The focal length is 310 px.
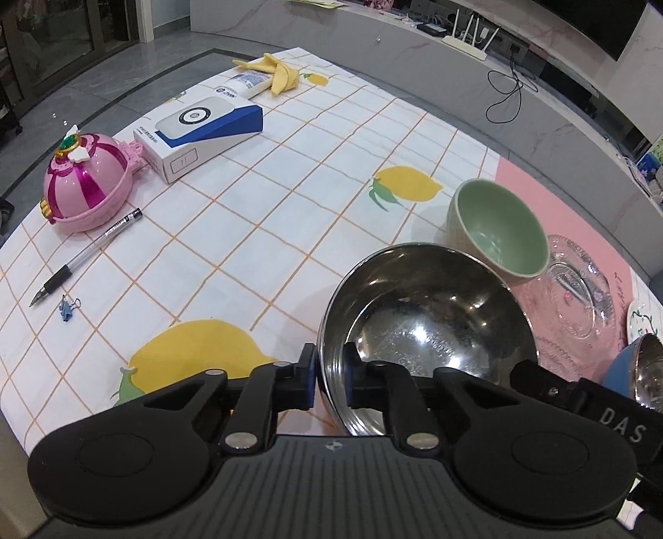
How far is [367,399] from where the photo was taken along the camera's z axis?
0.10 metres

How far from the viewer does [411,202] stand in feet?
0.91

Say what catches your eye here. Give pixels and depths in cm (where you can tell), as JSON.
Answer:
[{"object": "orange-sided steel bowl", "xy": [423, 328], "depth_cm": 18.1}, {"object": "pen", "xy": [60, 277]}, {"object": "tube", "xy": [247, 83], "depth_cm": 30.4}, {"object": "pink toy dome", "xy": [85, 185], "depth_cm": 17.4}, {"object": "blue binder clip", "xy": [68, 309], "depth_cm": 17.5}, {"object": "banana peel", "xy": [278, 73], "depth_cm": 32.4}]

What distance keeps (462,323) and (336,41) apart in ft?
4.79

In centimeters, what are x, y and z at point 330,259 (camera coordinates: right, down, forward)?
(-0.2, -1.4, 23.4)

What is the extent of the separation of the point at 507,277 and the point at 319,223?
0.15 meters

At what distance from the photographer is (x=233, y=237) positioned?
22.9cm

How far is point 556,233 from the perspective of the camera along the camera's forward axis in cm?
30.7

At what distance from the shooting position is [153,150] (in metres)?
0.22

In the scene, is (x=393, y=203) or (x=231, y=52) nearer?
(x=393, y=203)

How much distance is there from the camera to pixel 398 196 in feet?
0.91

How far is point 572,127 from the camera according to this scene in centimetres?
85.5

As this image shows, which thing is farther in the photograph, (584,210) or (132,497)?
(584,210)

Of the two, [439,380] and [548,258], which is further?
[548,258]

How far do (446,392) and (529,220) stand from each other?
22.2cm

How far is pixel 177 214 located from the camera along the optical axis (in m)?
0.23

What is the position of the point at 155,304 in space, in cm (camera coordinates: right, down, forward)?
(-12.5, 1.9, 19.4)

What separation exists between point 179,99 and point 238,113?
134 millimetres
